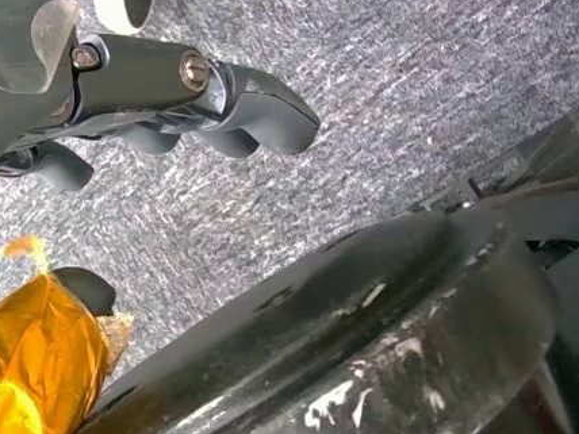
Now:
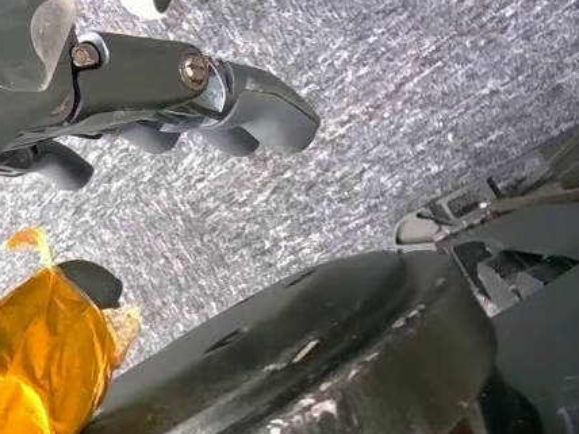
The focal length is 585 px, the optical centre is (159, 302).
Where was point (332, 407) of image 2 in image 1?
[416, 345]
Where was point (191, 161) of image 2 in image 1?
[173, 174]
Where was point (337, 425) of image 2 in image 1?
[422, 364]
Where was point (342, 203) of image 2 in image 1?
[326, 210]
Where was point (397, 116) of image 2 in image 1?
[376, 122]
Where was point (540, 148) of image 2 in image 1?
[517, 148]
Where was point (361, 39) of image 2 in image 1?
[339, 48]
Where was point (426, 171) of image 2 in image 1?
[408, 175]
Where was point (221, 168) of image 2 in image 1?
[203, 180]
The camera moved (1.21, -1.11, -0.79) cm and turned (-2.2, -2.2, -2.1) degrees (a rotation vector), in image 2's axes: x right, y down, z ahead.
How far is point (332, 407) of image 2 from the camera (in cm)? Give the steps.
In image 1: (416, 345)
Lens distortion: small
Corrected for the turn = (416, 345) rotated by (2.2, 2.2, 2.1) degrees = (441, 333)
Shift in x = 441 − 332 = 109 px
Pixels from centre = 441 − 159 = 282 px
Depth = (focal length × move right − pixels from centre × move ahead) / shift = (585 × 1.21 − 282 × (-0.79)) / 109 = (707.85 − (-222.78)) / 109 = 930.63 / 109 = 8.5 cm
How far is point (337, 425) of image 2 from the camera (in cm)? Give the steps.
In image 1: (422, 364)
Lens distortion: small
Corrected for the turn = (422, 364) rotated by (2.2, 2.2, 2.1) degrees = (446, 352)
Shift in x = 446 − 337 = 109 px
Pixels from centre = 446 − 159 = 287 px
Depth = (focal length × move right − pixels from centre × move ahead) / shift = (585 × 1.21 − 287 × (-0.79)) / 109 = (707.85 − (-226.73)) / 109 = 934.58 / 109 = 8.6 cm
